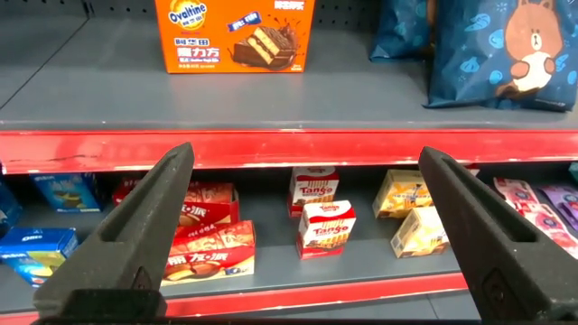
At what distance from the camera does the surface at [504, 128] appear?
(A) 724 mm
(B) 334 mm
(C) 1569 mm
B
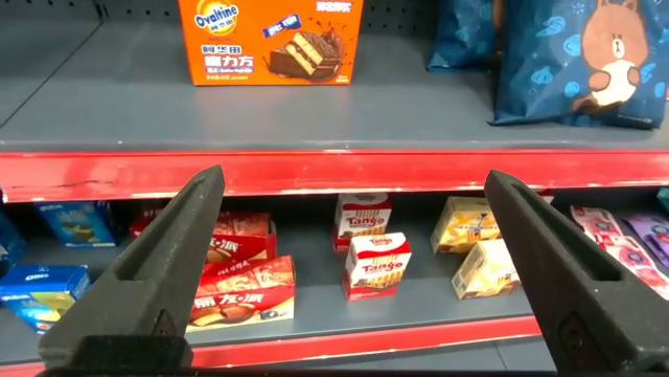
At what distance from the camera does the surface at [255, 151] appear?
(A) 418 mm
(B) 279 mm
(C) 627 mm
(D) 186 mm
B
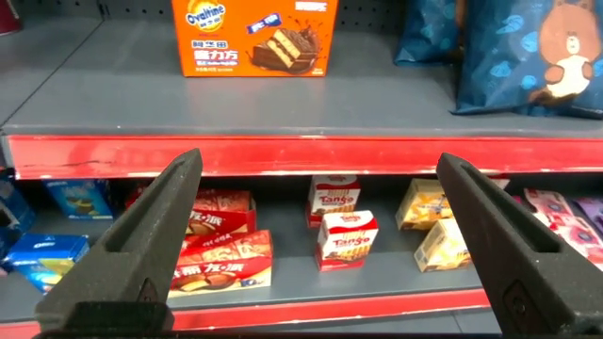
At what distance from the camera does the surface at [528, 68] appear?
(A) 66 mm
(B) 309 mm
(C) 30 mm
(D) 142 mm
B
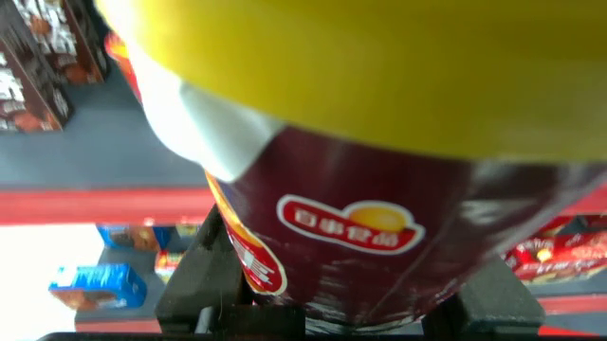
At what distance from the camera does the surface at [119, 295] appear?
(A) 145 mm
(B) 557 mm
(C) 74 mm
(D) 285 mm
B
